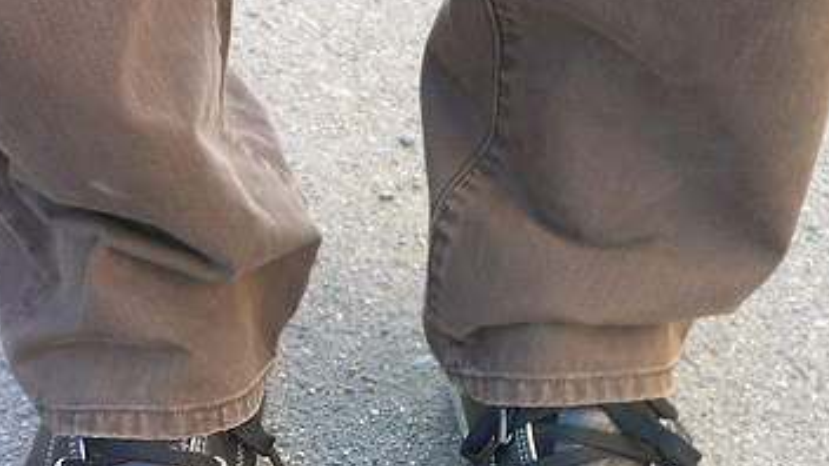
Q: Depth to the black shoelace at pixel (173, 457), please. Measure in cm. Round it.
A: 78
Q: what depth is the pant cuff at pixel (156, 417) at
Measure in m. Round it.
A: 0.76
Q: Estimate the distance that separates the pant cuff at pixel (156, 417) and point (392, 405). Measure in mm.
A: 195
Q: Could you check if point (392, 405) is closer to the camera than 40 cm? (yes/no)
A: no
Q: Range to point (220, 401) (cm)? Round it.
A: 77
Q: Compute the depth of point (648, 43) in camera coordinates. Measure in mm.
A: 665
